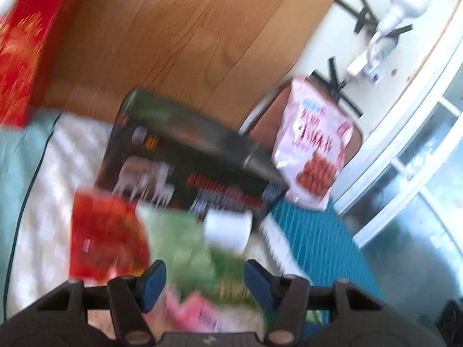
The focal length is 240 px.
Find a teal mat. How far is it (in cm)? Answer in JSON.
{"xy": [317, 242], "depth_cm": 39.6}
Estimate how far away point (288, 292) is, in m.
0.086
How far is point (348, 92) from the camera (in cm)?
45.7
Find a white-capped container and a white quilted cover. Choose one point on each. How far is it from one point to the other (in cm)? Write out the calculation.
White-capped container: pixel (228, 229), depth ≈ 24.6 cm
White quilted cover: pixel (51, 187), depth ≈ 18.9 cm
Gap across the image ≈ 17.0 cm
Depth gap = 24.6 − 18.9 = 5.7 cm
Straight-line distance = √(gap across the image² + depth gap²) = √(17.0² + 5.7²) = 17.9 cm
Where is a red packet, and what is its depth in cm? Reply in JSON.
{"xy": [106, 236], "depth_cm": 18.1}
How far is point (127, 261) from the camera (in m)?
0.176
